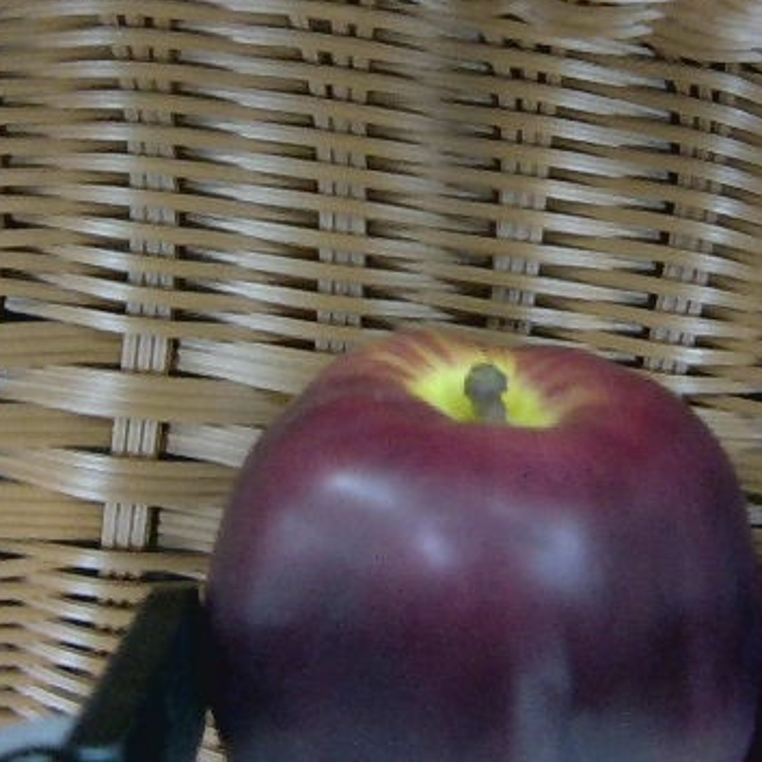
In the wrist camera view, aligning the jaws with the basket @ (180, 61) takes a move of 55 mm left and 87 mm up.
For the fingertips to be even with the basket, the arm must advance 26 mm.
